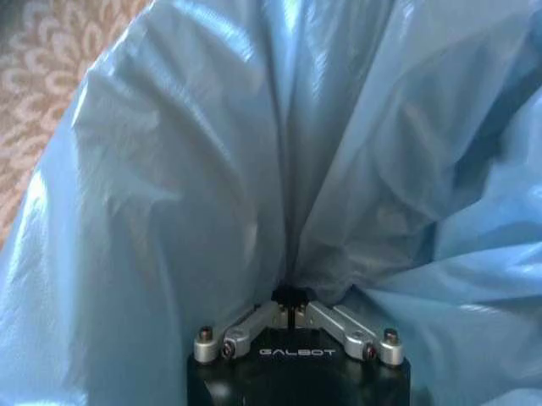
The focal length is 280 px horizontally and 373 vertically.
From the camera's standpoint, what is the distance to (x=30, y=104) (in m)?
0.431

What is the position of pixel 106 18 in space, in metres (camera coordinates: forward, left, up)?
(0.457, 0.282, 0.235)

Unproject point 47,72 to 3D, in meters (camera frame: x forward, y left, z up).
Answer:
(0.442, 0.368, 0.162)

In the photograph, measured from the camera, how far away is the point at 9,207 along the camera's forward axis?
395 millimetres

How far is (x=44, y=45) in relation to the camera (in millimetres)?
455

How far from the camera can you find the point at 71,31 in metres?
0.458

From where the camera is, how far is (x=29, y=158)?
1.346 ft

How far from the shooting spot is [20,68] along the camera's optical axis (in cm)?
44.8

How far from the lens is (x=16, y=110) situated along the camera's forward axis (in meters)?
0.430

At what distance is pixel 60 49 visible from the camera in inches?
17.75

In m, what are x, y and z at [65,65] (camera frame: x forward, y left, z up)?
(0.443, 0.340, 0.170)

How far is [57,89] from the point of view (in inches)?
17.06
